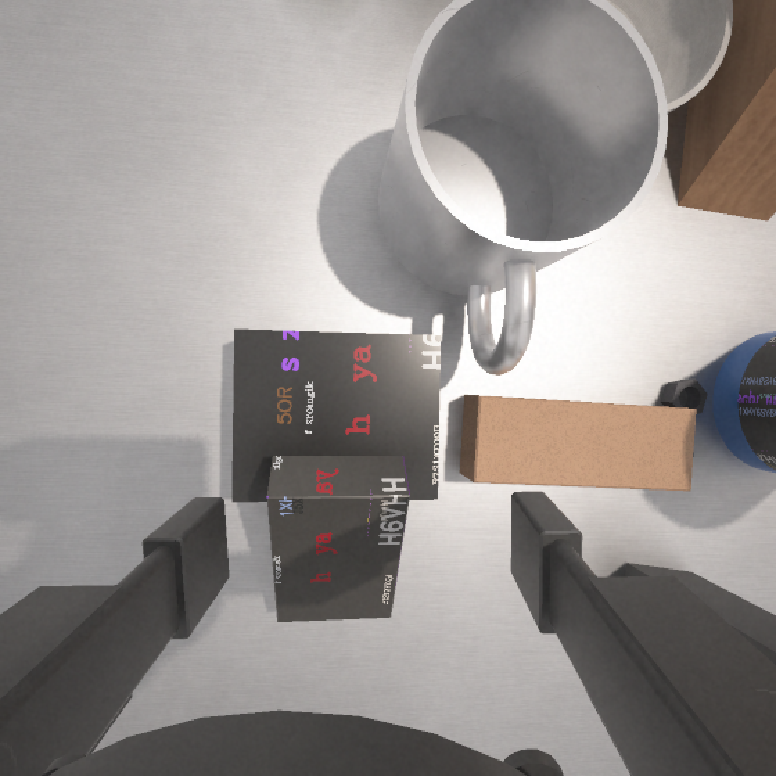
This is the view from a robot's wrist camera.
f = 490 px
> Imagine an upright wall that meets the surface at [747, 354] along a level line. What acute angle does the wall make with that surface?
Roughly 1°.
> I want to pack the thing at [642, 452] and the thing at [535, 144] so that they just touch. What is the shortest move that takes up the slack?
Roughly 0.5 inches.
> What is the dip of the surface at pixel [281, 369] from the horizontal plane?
Roughly 0°.
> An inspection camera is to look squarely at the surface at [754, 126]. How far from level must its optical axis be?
Roughly 37°.
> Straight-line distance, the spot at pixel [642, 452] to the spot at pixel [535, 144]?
Roughly 5.6 inches.
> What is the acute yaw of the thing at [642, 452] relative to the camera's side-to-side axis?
Roughly 4°.
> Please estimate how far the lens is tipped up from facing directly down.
Roughly 7°.
